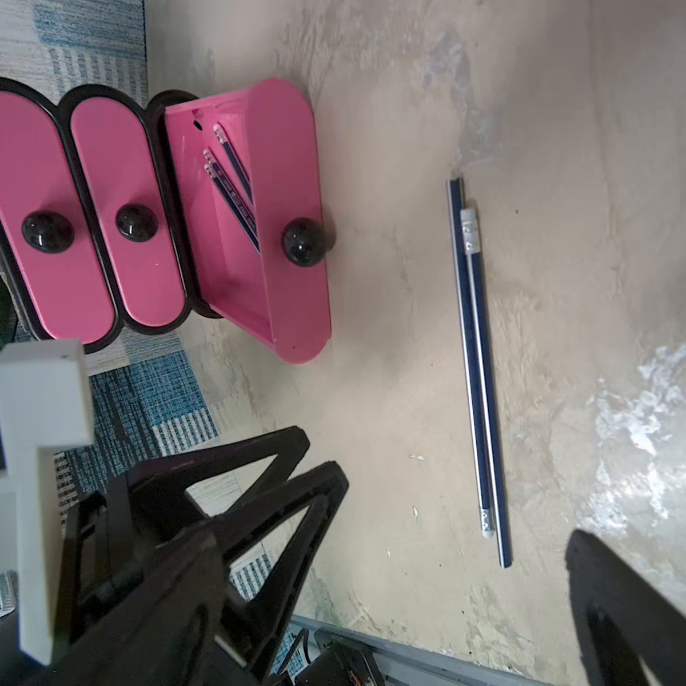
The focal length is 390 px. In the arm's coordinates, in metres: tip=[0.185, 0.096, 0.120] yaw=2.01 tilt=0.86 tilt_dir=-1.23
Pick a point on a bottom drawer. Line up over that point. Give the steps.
Bottom drawer: at (291, 178)
Where the gripper would land: (597, 399)
Offset right in the picture ≈ -0.203 m
Offset up in the picture ≈ 0.079 m
Picture right, in the arm's axes = (cos(yaw), sin(yaw)) = (cos(2.01), sin(2.01)) = (-0.425, 0.905)
Picture up, in the arm's axes = (-sin(yaw), cos(yaw)) = (-0.905, -0.425)
Move = offset right · picture right + offset up · picture up = -0.203 · (-0.425, 0.905) + 0.079 · (-0.905, -0.425) = (0.015, -0.217) m
Target = tip + move = (0.185, 0.096) + (0.015, -0.217) = (0.200, -0.121) m
Distance to move = √(0.015² + (-0.217)²) = 0.218 m
Already lined up (within 0.02 m)? 0.218 ≥ 0.02, so no
